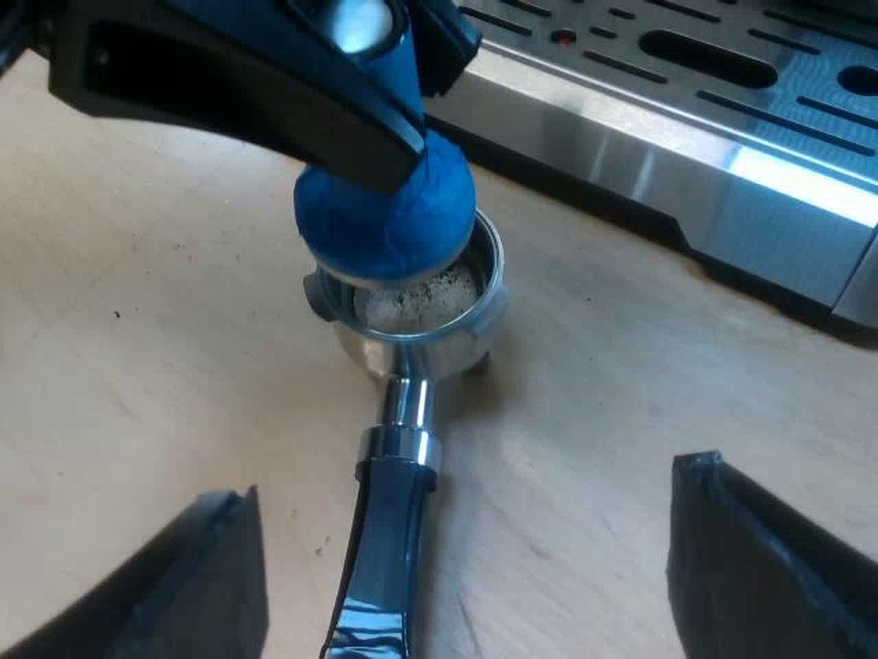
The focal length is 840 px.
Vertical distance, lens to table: 10.3 inches
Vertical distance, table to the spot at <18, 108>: 0.0 inches
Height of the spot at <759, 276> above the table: 0.7 inches
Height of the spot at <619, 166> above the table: 1.5 inches
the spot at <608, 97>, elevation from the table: 2.2 inches
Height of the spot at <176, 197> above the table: 0.0 inches
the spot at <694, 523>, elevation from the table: 6.3 inches
